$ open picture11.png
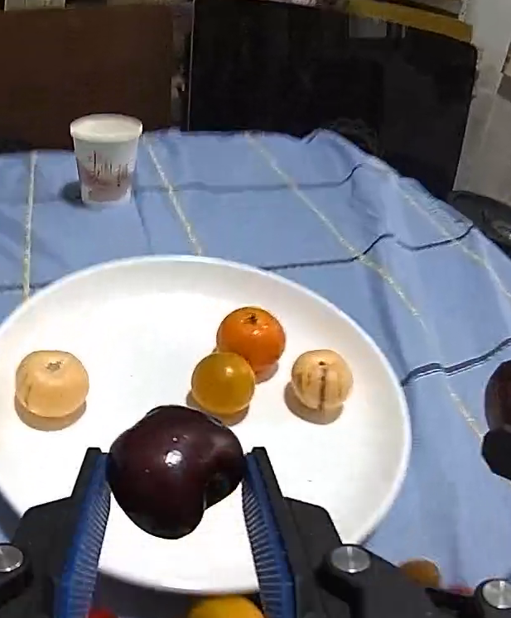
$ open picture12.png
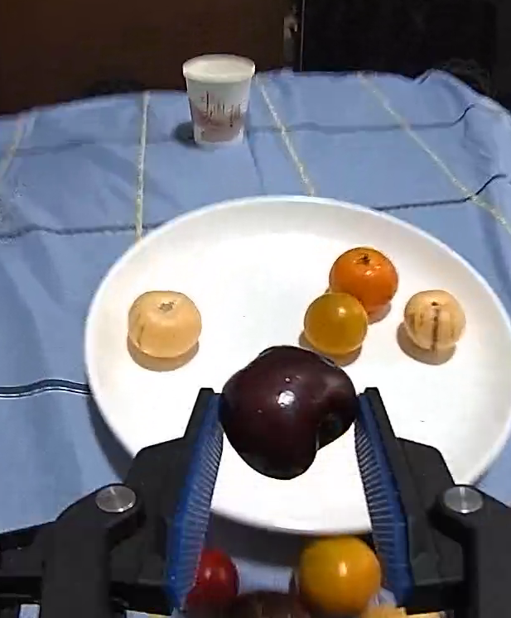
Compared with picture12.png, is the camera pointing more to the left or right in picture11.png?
Right

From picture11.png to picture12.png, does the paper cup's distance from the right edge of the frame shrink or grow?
Shrink

